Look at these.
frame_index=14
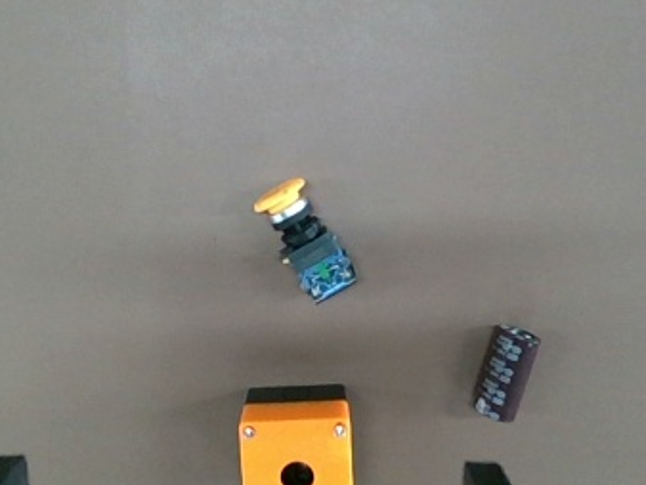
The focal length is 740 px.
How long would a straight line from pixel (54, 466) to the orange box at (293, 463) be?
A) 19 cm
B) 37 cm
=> A
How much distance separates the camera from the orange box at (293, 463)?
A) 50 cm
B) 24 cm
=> A
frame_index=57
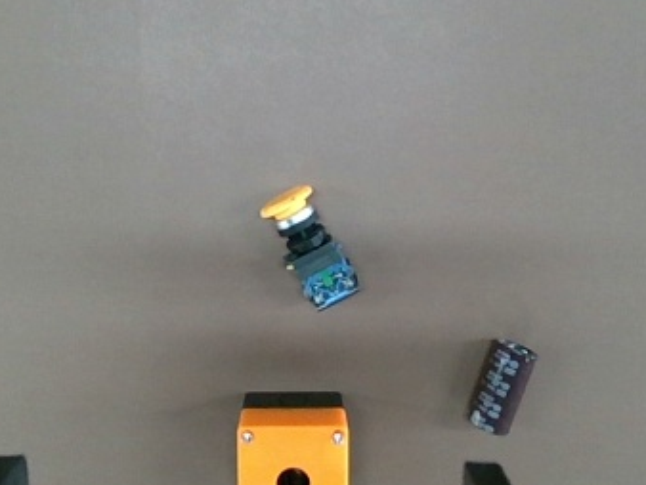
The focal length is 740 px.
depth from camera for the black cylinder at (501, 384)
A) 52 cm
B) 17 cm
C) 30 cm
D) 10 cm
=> A
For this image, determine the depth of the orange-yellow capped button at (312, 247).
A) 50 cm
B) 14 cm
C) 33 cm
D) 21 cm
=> A
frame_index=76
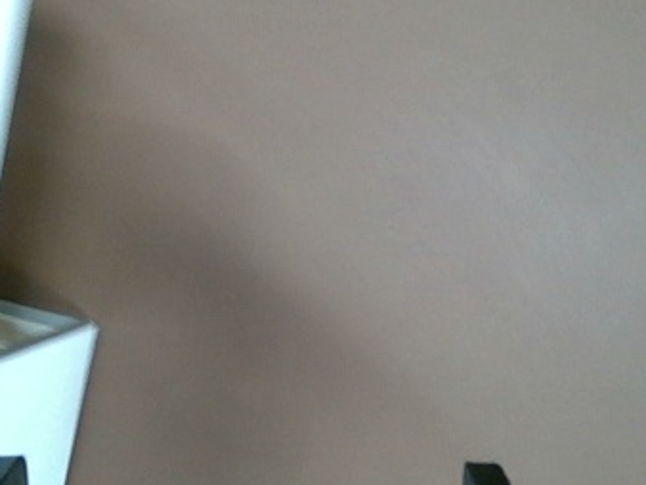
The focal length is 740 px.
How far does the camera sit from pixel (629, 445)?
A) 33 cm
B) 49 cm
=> B
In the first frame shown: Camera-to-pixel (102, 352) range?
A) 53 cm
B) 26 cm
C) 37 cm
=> A
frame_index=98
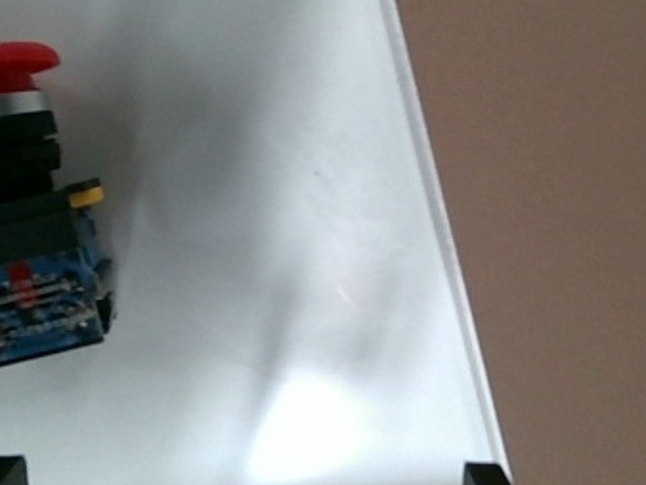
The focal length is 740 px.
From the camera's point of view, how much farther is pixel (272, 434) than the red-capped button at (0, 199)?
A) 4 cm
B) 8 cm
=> A
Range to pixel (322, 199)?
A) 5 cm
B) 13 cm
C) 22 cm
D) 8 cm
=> C
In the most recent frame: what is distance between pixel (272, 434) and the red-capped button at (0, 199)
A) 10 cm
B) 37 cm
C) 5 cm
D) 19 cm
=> A
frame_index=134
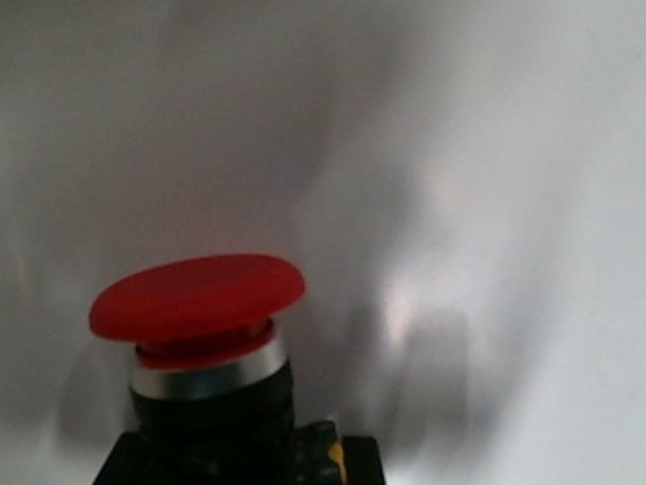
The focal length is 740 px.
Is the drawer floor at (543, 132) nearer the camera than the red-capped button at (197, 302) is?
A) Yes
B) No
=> B
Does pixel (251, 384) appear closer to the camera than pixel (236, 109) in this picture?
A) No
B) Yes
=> B
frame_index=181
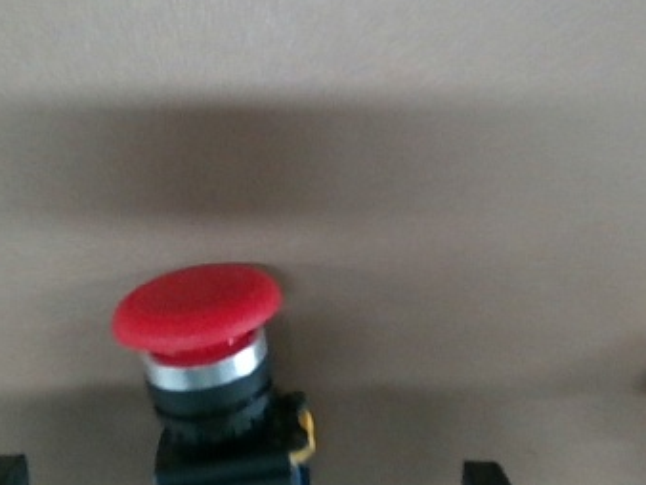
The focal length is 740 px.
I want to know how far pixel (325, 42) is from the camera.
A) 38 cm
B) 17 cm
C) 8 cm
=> B
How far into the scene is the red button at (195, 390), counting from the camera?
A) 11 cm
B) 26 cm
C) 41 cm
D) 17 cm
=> D
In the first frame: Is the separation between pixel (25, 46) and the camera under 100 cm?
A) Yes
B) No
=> A
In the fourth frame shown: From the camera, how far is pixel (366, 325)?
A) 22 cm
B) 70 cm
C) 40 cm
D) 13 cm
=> A
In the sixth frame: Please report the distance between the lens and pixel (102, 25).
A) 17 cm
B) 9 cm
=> A
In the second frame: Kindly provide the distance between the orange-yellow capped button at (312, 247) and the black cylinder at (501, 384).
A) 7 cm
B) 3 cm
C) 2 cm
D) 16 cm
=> D
